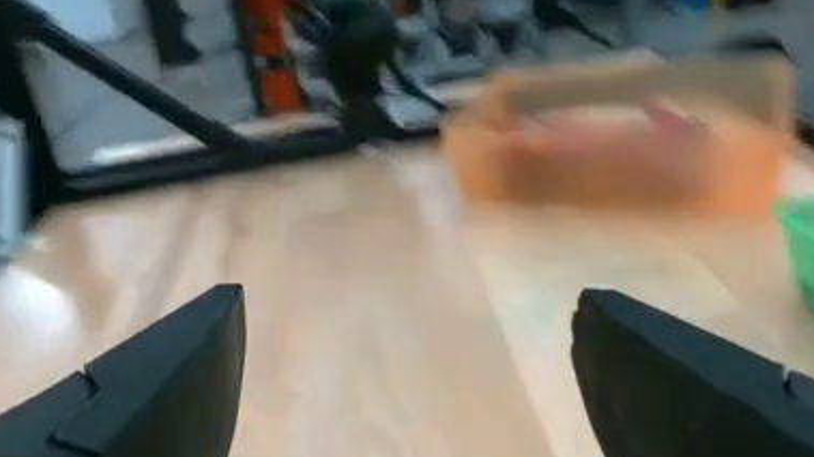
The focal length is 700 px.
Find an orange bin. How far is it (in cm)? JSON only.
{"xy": [628, 131], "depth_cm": 51.8}
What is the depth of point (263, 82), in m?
2.859
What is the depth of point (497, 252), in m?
0.523
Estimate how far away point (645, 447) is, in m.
0.084
